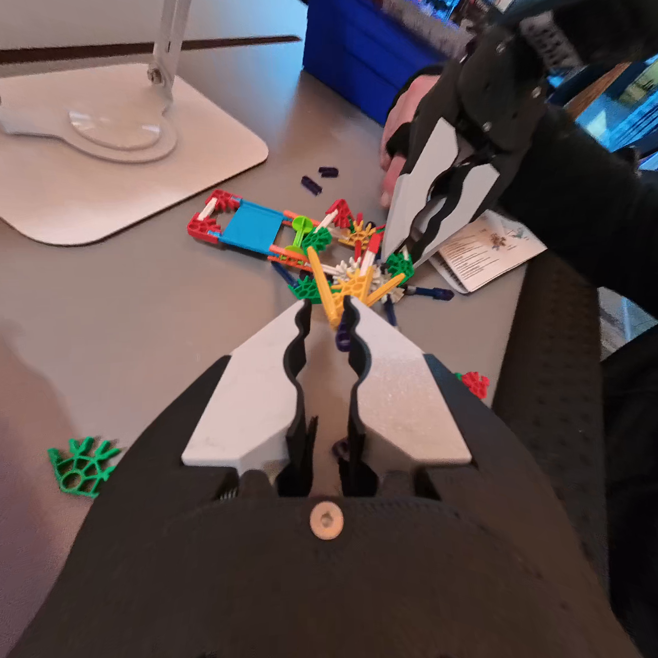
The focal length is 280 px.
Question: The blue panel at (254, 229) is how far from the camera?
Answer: 22.6 centimetres

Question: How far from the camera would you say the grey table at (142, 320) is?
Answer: 17.4 centimetres

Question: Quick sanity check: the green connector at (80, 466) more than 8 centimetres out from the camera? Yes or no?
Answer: yes

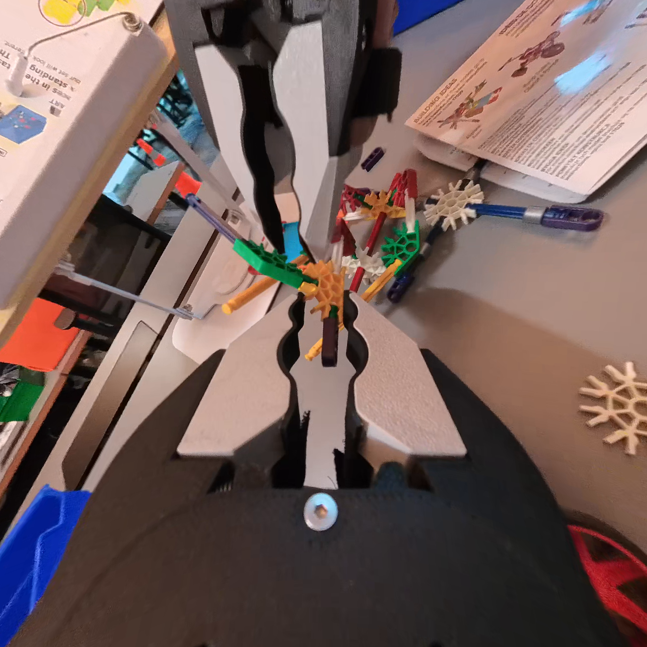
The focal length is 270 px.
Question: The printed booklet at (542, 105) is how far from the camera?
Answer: 16.6 centimetres

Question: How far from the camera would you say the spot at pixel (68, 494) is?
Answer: 18.0 centimetres

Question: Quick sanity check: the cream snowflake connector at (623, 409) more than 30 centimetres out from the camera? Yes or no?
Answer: no

